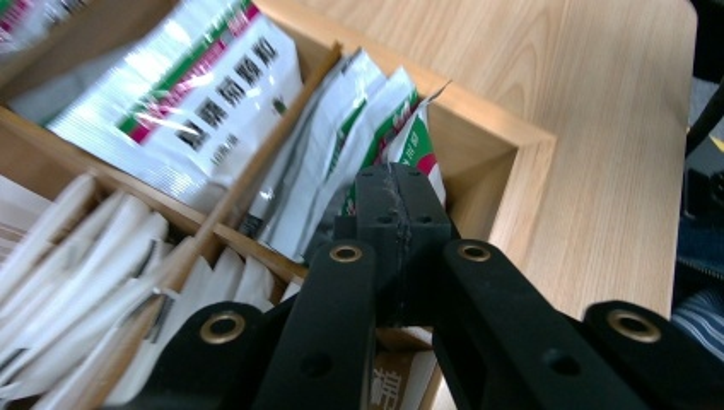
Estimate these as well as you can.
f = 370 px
farther from camera: pixel 195,130 than pixel 569,347? True or false?
=> True.
Distance of pixel 154,291 from the lens in mm?
=> Pixel 154,291 sits 87 millimetres from the camera.
How far into the scene is pixel 403,132, counting from the camera in mm?
=> The camera sees pixel 403,132 at a depth of 121 millimetres.
How far away from the viewer does pixel 193,106 sit in mm?
=> Pixel 193,106 has a depth from the camera of 109 millimetres.
For this image, is the camera closer to pixel 272,185 or not, when compared with pixel 429,272? True or false?
=> False.
